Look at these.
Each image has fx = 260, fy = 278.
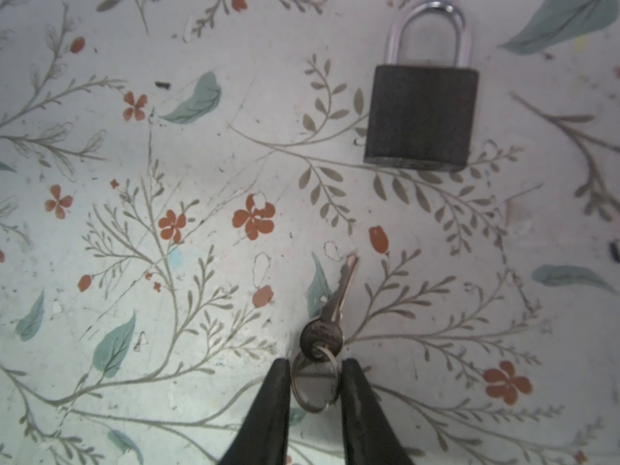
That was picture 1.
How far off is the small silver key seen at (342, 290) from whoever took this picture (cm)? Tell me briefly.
Roughly 9.7 centimetres from the viewpoint.
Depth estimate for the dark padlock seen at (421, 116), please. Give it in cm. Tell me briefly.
Estimated at 7.8 centimetres.
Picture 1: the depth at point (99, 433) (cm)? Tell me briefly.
About 12.0 centimetres.
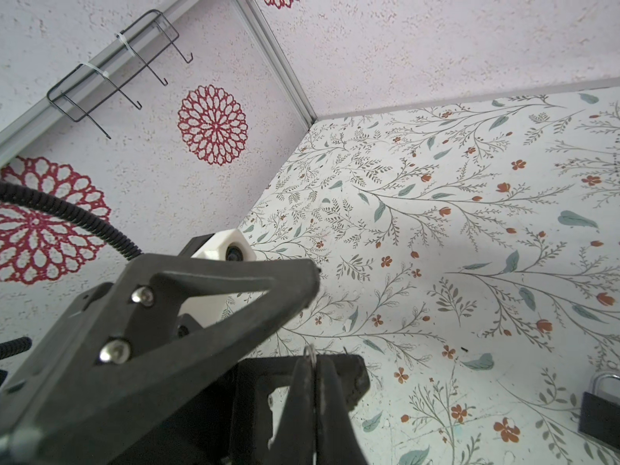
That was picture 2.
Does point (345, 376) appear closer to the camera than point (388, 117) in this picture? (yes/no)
Yes
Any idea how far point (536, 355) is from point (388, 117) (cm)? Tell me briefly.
Close to 47.3 centimetres.
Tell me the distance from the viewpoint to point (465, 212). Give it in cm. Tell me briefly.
Roughly 34.4 centimetres from the viewpoint.
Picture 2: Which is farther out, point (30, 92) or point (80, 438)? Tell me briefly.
Probably point (30, 92).
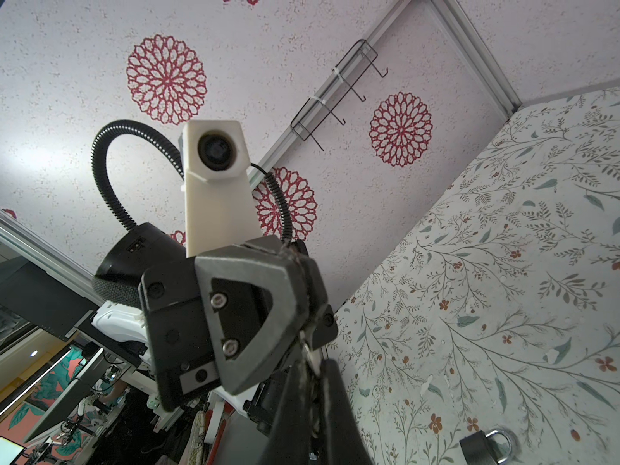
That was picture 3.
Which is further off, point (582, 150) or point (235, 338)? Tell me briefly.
Point (582, 150) lies farther out.
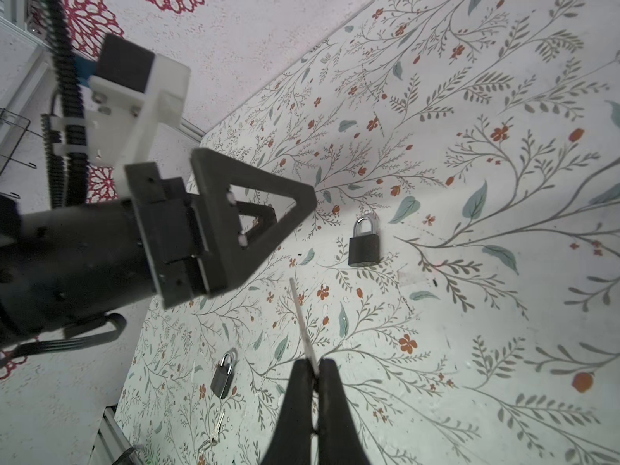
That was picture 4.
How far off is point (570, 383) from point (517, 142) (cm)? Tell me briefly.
About 16.0 centimetres.
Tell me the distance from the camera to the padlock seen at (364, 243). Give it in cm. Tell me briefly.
Maybe 26.3 centimetres.
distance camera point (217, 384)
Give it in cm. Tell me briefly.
I'd estimate 35.6 centimetres.
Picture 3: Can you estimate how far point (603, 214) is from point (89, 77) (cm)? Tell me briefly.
My estimate is 91.8 centimetres.
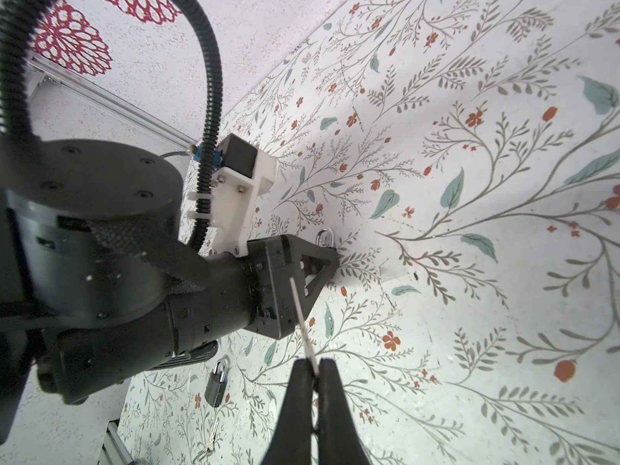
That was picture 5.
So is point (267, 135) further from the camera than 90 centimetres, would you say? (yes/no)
No
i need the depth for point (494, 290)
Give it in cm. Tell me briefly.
I'd say 16.9 centimetres.
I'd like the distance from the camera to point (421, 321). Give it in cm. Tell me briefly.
It's roughly 19.7 centimetres from the lens.
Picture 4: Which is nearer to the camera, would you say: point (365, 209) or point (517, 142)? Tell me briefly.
Point (517, 142) is closer to the camera.
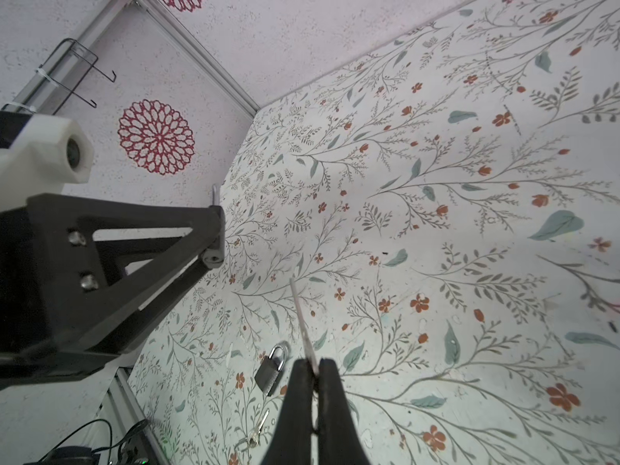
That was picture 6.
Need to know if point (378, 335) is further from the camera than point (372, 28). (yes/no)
No
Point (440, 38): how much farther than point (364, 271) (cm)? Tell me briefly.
Depth difference is 8.6 centimetres.
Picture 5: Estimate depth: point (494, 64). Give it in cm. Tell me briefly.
20.8 centimetres from the camera.
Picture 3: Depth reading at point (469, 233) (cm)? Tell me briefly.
Roughly 48.4 centimetres.
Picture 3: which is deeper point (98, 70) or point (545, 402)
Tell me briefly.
The more distant is point (98, 70).
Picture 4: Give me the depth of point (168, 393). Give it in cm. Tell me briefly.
It's about 46.2 centimetres away.
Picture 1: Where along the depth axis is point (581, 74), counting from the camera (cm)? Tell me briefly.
About 8.0 centimetres from the camera.
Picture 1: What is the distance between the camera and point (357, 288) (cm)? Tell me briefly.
About 9.6 centimetres from the camera.
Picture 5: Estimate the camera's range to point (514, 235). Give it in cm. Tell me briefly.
16.9 centimetres, roughly.
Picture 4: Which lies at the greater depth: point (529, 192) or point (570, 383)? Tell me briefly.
point (529, 192)
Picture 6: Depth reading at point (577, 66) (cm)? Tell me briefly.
The depth is 23.9 centimetres.
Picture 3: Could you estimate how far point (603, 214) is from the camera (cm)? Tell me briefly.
Around 32.2 centimetres.
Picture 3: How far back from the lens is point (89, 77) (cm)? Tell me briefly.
55.4 centimetres or so.
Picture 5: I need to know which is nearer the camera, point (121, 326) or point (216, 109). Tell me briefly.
Point (121, 326), it seems.
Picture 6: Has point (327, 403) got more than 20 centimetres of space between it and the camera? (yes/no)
No
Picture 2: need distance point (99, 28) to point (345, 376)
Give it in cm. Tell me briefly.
65.4 centimetres or so.
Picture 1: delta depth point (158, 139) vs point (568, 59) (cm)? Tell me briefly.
Depth difference is 2.8 centimetres.
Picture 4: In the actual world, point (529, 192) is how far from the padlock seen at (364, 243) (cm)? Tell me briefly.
I'd say 13.7 centimetres.
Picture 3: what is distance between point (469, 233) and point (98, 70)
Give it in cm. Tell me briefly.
81.6 centimetres
